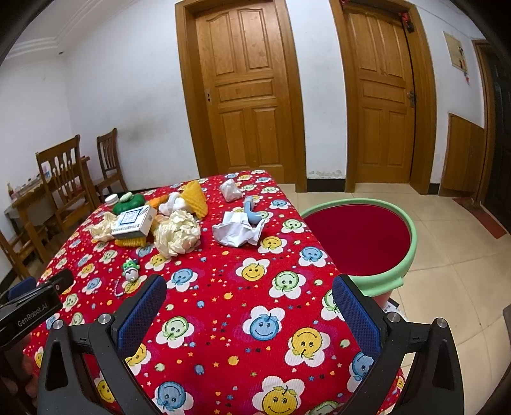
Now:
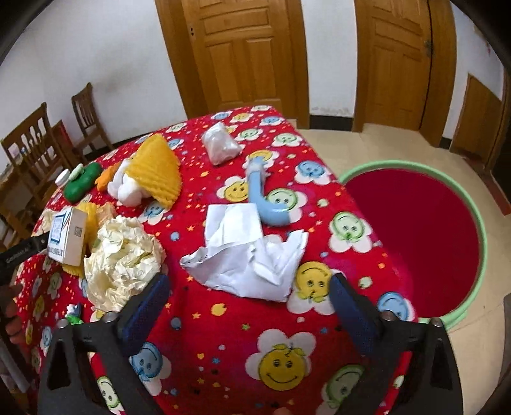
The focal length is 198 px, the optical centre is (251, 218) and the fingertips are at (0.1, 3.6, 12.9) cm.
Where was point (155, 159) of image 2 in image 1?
[196, 192]
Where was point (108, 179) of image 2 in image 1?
[159, 203]
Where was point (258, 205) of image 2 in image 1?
[247, 213]
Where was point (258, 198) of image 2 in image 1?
[248, 211]
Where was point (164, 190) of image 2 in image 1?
[200, 209]
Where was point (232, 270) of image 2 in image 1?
[234, 234]
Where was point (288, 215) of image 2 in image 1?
[262, 218]
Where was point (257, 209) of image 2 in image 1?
[247, 215]
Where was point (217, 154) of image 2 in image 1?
[229, 195]
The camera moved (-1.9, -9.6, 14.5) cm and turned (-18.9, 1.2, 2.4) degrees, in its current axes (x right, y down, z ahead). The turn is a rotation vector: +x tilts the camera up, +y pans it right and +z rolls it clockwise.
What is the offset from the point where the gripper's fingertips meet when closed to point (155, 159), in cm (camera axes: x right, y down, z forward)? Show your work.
Same point in image 1: (196, 192)
Lens distortion: too large to triangulate
Depth ≈ 17.0 cm
Right of the camera ≈ -9.4 cm
Down from the camera ≈ -5.8 cm
From the fingertips = (right, down, depth) − fingertips = (-9.4, -5.8, 17.0) − (0.1, 3.6, 12.9) = (-9.5, -9.4, 4.1) cm
Between the fingers? no
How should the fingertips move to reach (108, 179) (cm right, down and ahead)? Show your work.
Same point in image 1: (159, 203)
Lens distortion: too large to triangulate
Depth ≈ 21.5 cm
Right of the camera ≈ -19.5 cm
Down from the camera ≈ -5.3 cm
From the fingertips = (right, down, depth) − fingertips = (-19.5, -5.3, 21.5) − (0.1, 3.6, 12.9) = (-19.6, -8.9, 8.6) cm
Between the fingers? no
